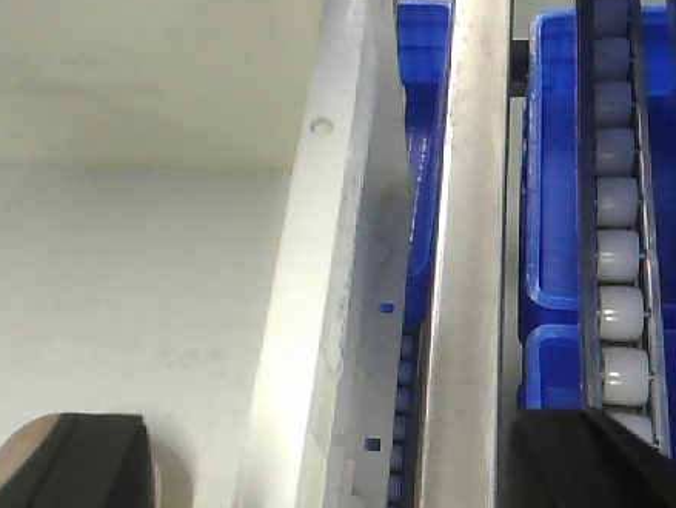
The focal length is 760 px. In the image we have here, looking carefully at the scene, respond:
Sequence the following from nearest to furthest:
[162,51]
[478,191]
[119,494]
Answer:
[119,494] → [162,51] → [478,191]

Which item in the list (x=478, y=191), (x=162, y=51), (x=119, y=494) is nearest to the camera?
(x=119, y=494)

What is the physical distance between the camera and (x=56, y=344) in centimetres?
43.6

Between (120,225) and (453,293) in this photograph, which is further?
(120,225)

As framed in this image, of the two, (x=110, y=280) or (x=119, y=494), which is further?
(x=110, y=280)

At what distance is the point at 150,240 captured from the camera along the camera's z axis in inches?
18.16

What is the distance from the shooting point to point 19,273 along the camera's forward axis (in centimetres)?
46.4

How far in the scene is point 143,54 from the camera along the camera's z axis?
0.393 metres

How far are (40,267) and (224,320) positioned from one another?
125 millimetres

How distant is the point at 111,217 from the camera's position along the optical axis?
18.65 inches

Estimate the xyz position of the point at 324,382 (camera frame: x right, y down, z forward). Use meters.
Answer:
(-0.004, 0.038, 0.227)

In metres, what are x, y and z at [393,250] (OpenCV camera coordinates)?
(0.032, -0.002, 0.446)

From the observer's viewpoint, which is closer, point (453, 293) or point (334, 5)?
point (334, 5)

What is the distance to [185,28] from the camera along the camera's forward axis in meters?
0.374

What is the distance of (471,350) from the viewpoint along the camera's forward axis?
0.395 meters

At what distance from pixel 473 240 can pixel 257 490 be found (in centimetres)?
25.3

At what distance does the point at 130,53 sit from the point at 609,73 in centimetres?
30.3

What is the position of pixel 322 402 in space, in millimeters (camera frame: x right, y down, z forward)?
(-4, 44, 226)

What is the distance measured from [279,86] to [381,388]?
6.61 inches

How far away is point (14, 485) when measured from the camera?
0.094 metres

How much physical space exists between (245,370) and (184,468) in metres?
0.059

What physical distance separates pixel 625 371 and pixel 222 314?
0.218 metres

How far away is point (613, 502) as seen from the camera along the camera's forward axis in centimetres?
9.3
